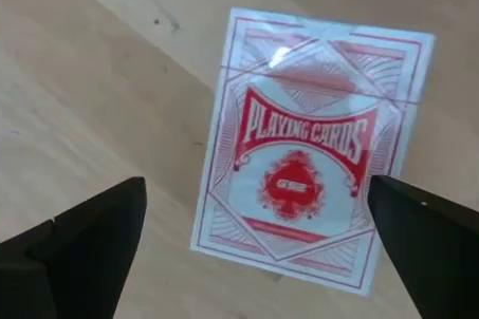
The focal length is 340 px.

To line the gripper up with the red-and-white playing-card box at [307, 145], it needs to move 0.7 inches to the right.
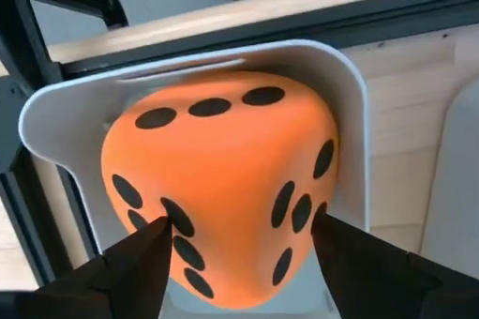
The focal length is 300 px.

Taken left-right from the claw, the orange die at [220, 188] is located 0.3 inches to the left.
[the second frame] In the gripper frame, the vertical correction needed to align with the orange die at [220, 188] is 0.8 inches up.
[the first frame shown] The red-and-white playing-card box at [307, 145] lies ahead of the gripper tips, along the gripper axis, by 0.4 inches.
